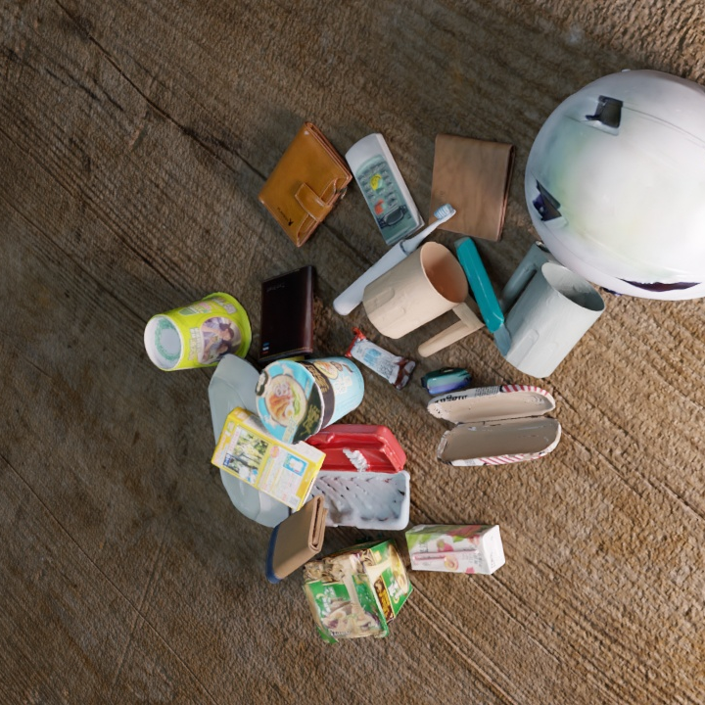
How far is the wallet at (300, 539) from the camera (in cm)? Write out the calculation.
Opposite edges: (322, 496), (271, 582)
Physical size ~ 13.7 cm
Apparent size = sqrt((322 - 271)**2 + (582 - 496)**2) = 100 px
Focal length ~ 900 px
Depth = focal length * physical size / apparent size = 900 * 13.7 / 100 = 123.3 cm
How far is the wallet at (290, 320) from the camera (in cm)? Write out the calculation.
Opposite edges: (312, 266), (261, 364)
Physical size ~ 15.2 cm
Apparent size = sqrt((312 - 261)**2 + (364 - 266)**2) = 110 px
Depth = focal length * physical size / apparent size = 900 * 15.2 / 110 = 124.4 cm
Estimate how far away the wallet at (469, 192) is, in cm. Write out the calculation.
Opposite edges: (476, 138), (463, 235)
Physical size ~ 11.5 cm
Apparent size = sqrt((476 - 463)**2 + (235 - 138)**2) = 98 px
Depth = focal length * physical size / apparent size = 900 * 11.5 / 98 = 105.6 cm
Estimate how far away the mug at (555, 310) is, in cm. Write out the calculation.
Opposite edges: (574, 273), (505, 359)
Physical size ~ 12.5 cm
Apparent size = sqrt((574 - 505)**2 + (359 - 273)**2) = 110 px
Depth = focal length * physical size / apparent size = 900 * 12.5 / 110 = 102.3 cm
